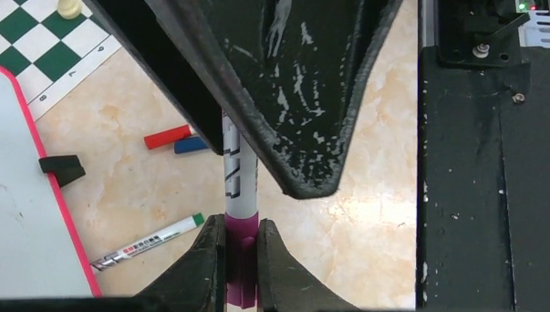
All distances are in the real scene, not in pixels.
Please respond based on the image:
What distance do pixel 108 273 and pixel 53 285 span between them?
48mm

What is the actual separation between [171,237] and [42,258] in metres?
0.09

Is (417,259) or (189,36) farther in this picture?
(417,259)

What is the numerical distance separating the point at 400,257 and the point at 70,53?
0.36 meters

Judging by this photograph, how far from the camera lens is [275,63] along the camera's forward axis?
0.239ft

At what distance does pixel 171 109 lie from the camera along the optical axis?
0.36 metres

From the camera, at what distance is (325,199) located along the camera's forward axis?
326mm

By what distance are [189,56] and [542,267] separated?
32.9 cm

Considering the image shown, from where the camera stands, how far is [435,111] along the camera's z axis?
1.176 feet

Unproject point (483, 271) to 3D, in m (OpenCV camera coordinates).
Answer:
(0.155, 0.086, 0.301)

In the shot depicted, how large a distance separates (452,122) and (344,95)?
0.997ft

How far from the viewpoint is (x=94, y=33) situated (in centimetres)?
39.7

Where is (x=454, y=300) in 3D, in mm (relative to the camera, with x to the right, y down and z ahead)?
(131, 106, 293)

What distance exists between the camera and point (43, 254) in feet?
0.87

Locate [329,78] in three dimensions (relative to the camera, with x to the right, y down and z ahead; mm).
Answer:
(11, -15, 80)

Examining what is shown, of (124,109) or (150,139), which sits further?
(124,109)

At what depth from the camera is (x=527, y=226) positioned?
313 mm

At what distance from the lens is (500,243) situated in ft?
1.02

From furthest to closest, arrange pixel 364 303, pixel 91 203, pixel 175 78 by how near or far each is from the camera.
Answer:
pixel 91 203 → pixel 364 303 → pixel 175 78

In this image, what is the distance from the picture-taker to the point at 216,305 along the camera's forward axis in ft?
0.29

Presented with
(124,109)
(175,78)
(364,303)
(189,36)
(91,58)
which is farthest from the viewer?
(91,58)

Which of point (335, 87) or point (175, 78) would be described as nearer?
point (335, 87)
